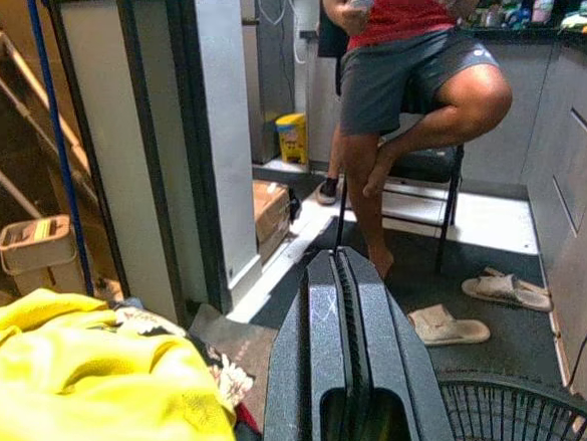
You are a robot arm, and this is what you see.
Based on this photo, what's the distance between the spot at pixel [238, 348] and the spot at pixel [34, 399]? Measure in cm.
88 centimeters
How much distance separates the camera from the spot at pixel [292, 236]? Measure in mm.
1605 millimeters
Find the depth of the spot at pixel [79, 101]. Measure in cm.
99 centimeters
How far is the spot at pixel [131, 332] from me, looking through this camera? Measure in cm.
36 centimeters
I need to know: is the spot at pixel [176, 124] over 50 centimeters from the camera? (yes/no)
yes
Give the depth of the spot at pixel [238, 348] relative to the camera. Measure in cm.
110 centimeters
